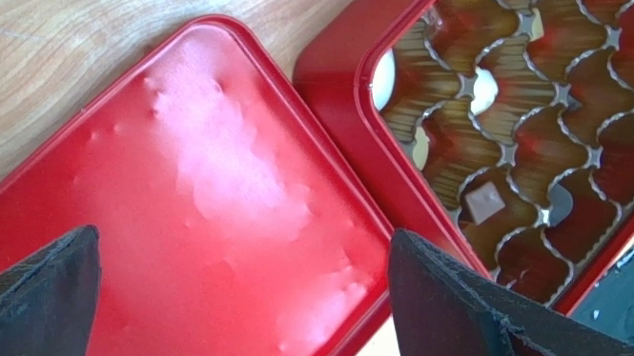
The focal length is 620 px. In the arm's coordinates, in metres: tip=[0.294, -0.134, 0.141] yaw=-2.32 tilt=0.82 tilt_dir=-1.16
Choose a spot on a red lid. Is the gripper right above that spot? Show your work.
Red lid: at (193, 164)
Where the gripper would land: (127, 172)
Gap right in the picture ≈ 0.031 m
Gap up in the picture ≈ 0.002 m
Picture right, in the arm's axes = (cos(yaw), sin(yaw)) = (cos(-2.32), sin(-2.32)) = (-0.681, -0.732)
Picture up, in the arm's axes = (-sin(yaw), cos(yaw)) = (0.732, -0.681)
Move = gap right · picture right + gap up · picture up = 0.031 · (-0.681, -0.732) + 0.002 · (0.732, -0.681) = (-0.020, -0.024) m
Target = tip + move = (0.294, -0.134) + (-0.020, -0.024) = (0.274, -0.158) m
Distance to move = √((-0.020)² + (-0.024)²) = 0.031 m
Lined up (within 0.02 m)? 0.031 ≥ 0.02, so no
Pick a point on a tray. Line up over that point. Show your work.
Tray: at (527, 142)
Where the gripper would land: (127, 172)
Gap right in the picture ≈ 0.207 m
Gap up in the picture ≈ 0.009 m
Picture right, in the arm's axes = (cos(yaw), sin(yaw)) = (cos(-2.32), sin(-2.32)) = (-0.681, -0.732)
Picture up, in the arm's axes = (-sin(yaw), cos(yaw)) = (0.732, -0.681)
Move = gap right · picture right + gap up · picture up = 0.207 · (-0.681, -0.732) + 0.009 · (0.732, -0.681) = (-0.134, -0.158) m
Target = tip + move = (0.294, -0.134) + (-0.134, -0.158) = (0.160, -0.292) m
Distance to move = √((-0.134)² + (-0.158)²) = 0.207 m
Lined up to begin with (within 0.02 m)? 0.207 ≥ 0.02, so no
